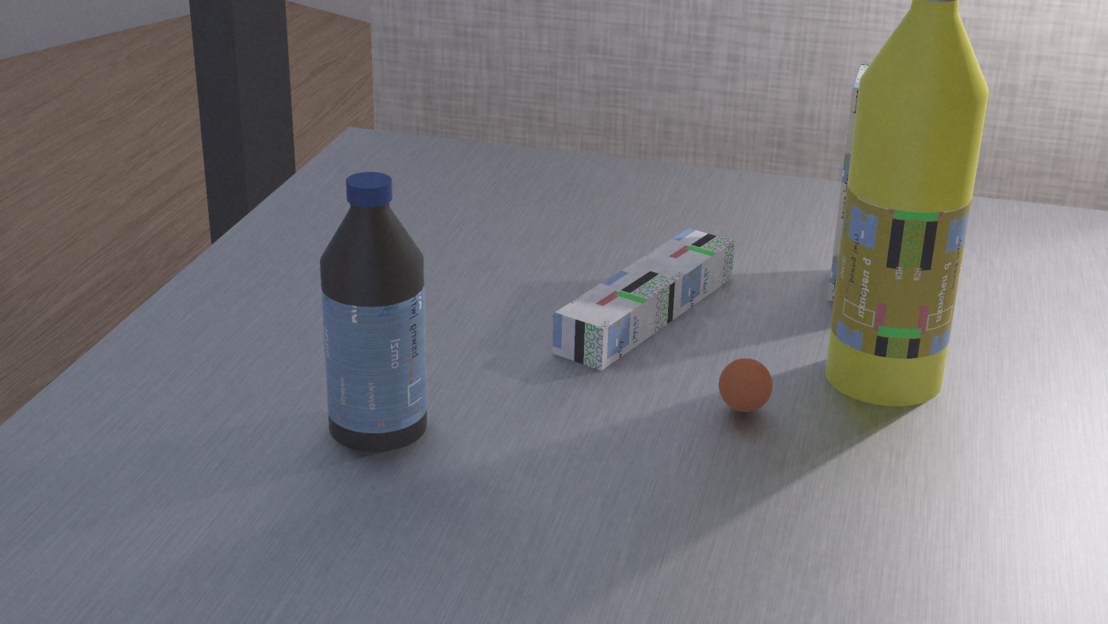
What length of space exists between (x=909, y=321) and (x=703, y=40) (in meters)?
0.605

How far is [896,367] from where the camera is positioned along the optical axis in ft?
3.518

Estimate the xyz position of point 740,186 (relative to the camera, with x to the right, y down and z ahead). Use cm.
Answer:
(18.7, -12.6, 147.5)

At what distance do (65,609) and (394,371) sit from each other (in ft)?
0.853

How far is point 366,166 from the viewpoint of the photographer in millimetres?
1502

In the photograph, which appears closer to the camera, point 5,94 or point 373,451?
point 373,451

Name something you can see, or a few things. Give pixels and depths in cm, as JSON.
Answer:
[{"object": "bottle", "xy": [373, 323], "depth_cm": 97.1}, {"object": "ball", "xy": [745, 385], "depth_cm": 105.1}]

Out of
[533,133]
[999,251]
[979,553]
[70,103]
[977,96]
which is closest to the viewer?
[979,553]

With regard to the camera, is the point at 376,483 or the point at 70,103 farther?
the point at 70,103

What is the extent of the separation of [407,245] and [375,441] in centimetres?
14.1

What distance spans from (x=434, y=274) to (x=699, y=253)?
0.230m

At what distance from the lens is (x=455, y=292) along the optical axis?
4.079 ft

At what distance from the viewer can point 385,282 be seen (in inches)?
37.79

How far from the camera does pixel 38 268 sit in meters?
3.150

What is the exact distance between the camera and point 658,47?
1.590 m

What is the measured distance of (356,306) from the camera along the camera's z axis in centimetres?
96.6

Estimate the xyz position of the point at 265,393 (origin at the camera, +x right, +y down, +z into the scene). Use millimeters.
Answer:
(-213, 60, 1085)

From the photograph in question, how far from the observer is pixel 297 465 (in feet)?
3.275
